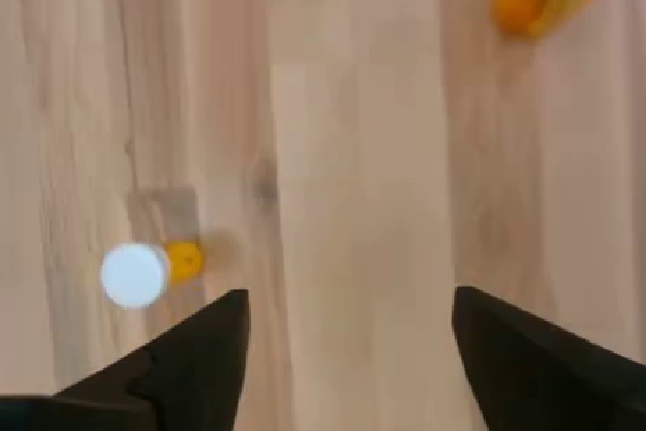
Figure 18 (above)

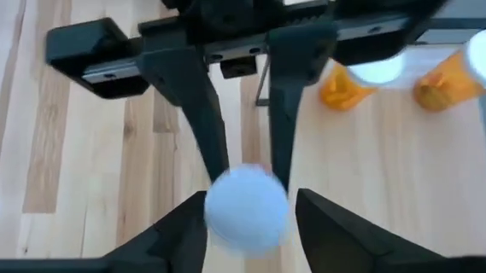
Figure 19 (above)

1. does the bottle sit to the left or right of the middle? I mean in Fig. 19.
right
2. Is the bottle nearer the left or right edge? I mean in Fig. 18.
right
